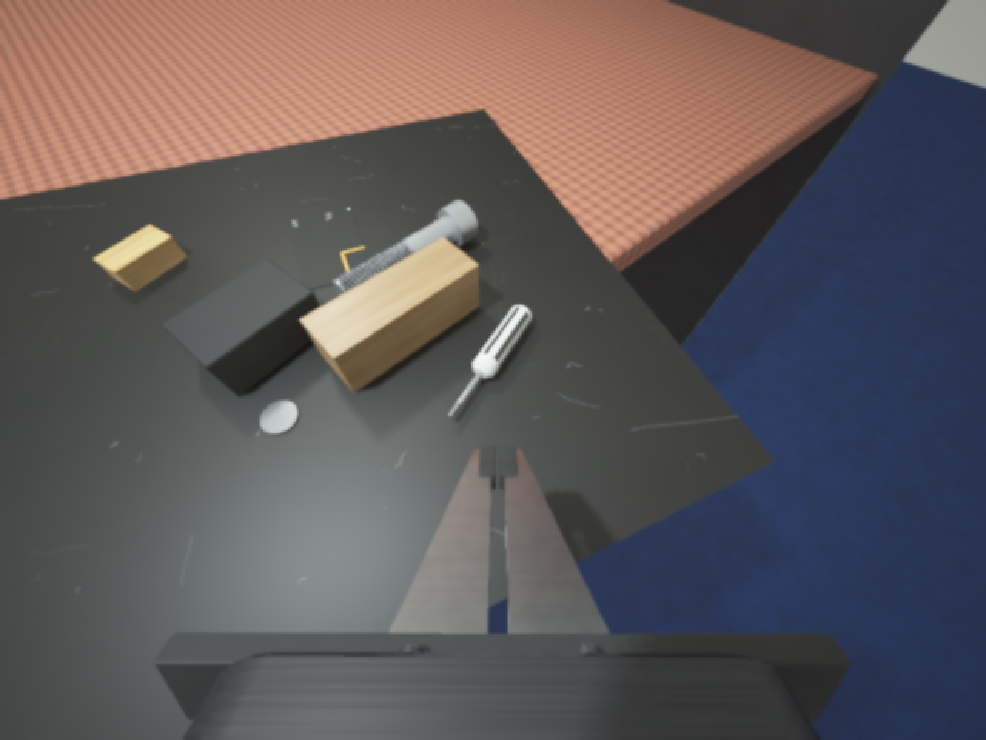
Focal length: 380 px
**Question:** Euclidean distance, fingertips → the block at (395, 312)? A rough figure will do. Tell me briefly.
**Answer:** It measures 12 cm.

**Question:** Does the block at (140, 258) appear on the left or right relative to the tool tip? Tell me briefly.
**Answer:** Confirmed: left.

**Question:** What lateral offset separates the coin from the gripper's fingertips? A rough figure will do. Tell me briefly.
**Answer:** 13 cm left, more or less.

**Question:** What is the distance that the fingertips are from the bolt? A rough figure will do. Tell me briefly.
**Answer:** That's about 21 cm.

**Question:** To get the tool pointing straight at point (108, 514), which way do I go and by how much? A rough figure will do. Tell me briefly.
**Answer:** Jog 21 cm left and 6 cm down.

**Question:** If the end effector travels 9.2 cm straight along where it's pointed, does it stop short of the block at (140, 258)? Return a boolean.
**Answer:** True

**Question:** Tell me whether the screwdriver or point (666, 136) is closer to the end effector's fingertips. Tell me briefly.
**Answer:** The screwdriver is closer.

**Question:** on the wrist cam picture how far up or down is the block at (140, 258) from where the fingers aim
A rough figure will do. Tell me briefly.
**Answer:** A correction of 5 cm up.

